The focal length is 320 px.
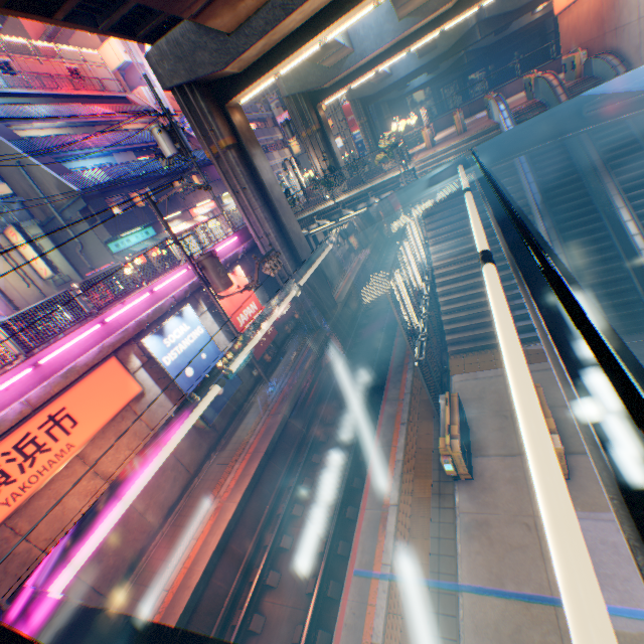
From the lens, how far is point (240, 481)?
38.1ft

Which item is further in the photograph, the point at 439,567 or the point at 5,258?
the point at 5,258

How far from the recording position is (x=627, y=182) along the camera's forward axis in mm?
11617

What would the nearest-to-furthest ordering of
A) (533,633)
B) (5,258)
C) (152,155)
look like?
(533,633)
(5,258)
(152,155)

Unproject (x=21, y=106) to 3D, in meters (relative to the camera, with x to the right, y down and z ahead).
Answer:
(-22.18, -15.94, 23.78)

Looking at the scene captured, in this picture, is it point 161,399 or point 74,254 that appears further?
point 74,254

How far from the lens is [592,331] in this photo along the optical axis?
1213 millimetres

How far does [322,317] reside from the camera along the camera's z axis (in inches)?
787

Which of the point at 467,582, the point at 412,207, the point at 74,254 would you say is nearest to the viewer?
the point at 467,582

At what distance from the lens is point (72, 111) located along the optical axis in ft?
87.3

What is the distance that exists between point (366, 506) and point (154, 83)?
47.1 metres

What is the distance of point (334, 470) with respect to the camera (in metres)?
11.8

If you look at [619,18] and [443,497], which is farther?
[619,18]

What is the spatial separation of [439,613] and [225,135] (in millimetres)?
18708

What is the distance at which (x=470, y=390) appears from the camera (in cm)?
1045

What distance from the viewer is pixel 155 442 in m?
2.89

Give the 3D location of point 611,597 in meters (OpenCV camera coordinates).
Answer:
(4.85, 4.61, 5.40)

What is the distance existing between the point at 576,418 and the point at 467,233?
14.2 m

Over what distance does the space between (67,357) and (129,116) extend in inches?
1215

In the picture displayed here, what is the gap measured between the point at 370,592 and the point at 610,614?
419 centimetres

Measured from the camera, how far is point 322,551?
370 inches

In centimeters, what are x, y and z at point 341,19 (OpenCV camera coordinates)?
(77, -1182, 1259)

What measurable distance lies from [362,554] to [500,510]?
3350 millimetres
